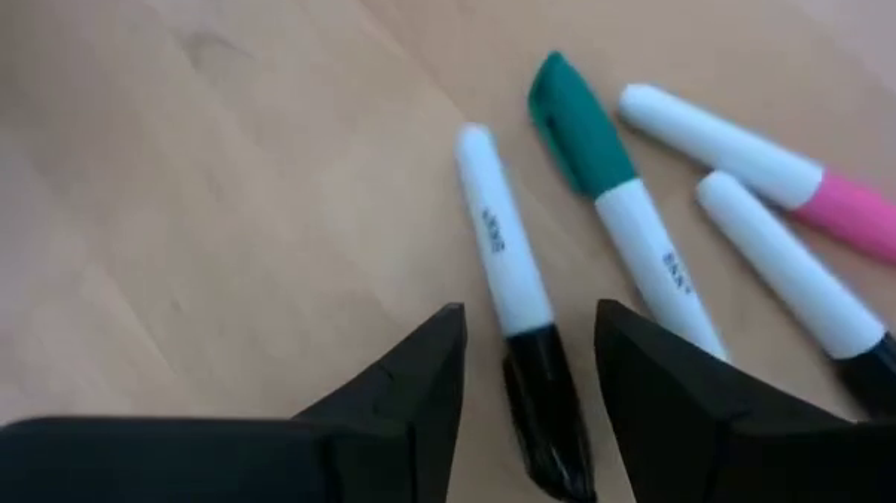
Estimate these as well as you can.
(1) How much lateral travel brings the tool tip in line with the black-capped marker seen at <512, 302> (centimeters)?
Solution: Something like 0.3 cm left.
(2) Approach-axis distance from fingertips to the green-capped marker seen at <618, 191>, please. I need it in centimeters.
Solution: The green-capped marker seen at <618, 191>: 1.7 cm.
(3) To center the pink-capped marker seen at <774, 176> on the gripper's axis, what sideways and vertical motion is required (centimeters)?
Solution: 6.4 cm right and 2.8 cm up should do it.
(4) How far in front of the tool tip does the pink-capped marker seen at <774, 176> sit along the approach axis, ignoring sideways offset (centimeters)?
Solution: Looks like 2.3 cm.
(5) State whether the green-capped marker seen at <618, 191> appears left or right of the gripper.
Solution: Right, as far as I can tell.
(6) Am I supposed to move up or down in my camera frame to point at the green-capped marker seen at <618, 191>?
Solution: The answer is up.
